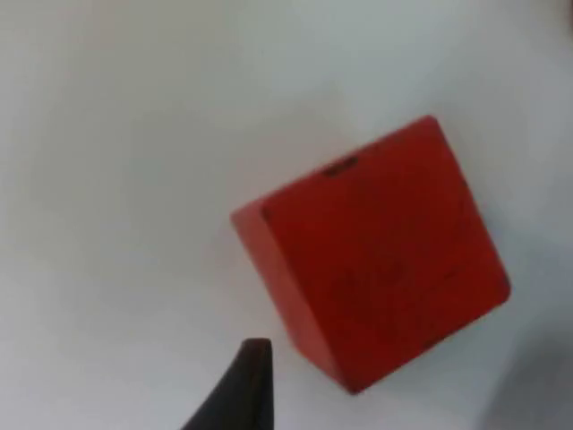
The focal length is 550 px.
Q: Distance of the point at (399, 273) from the lens?
A: About 5.2 inches
Q: How much is the distance from the point at (9, 326) to the point at (522, 103)?
A: About 7.1 inches
Q: What's farther from the viewpoint: the point at (412, 265) or the point at (9, 326)?
A: The point at (9, 326)
Q: What's the z-distance of the point at (522, 103) from the camera?
A: About 7.8 inches
Q: hey which is further back, the point at (482, 376) or the point at (421, 143)
A: The point at (482, 376)
Q: What's the distance between the point at (421, 143) and the point at (482, 376)?
A: About 3.7 inches
